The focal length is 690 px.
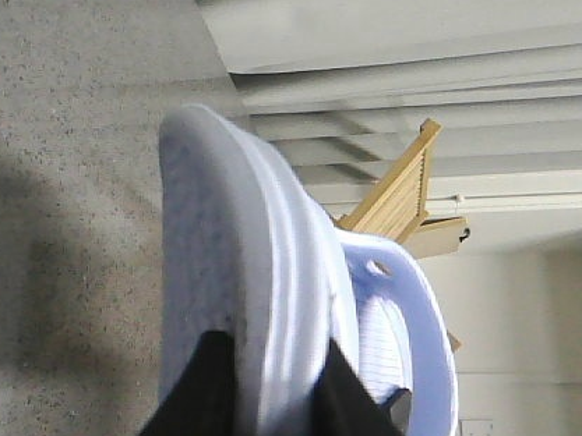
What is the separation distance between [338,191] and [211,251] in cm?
122.3

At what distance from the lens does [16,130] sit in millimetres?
361

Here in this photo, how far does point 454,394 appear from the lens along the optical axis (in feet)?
0.926

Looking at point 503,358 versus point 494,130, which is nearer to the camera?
point 494,130

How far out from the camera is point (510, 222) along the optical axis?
153.1 centimetres

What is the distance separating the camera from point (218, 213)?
0.116m

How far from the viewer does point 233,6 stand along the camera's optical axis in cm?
76.7

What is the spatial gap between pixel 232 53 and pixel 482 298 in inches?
47.83

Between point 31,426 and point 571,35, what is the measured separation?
0.754 metres

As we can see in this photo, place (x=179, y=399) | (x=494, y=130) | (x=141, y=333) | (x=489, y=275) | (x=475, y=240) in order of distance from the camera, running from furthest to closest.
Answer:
(x=489, y=275)
(x=475, y=240)
(x=494, y=130)
(x=141, y=333)
(x=179, y=399)

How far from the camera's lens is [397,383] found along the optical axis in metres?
0.323

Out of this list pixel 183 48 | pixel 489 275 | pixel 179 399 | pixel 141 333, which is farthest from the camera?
pixel 489 275

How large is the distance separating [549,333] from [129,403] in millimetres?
1487

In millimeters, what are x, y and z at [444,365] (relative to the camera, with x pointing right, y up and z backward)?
(61, -59, -281)

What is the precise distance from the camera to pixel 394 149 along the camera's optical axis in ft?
3.830

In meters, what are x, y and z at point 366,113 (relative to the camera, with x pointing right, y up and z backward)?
(0.116, 0.161, -1.058)

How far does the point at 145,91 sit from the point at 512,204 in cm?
99.8

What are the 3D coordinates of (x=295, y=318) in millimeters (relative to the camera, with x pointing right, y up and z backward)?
(1, -14, -98)

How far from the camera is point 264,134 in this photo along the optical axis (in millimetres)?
1116

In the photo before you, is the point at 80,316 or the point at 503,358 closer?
the point at 80,316

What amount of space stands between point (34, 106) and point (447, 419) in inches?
10.65

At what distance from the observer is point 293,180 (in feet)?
0.390

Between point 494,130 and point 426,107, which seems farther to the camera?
point 494,130
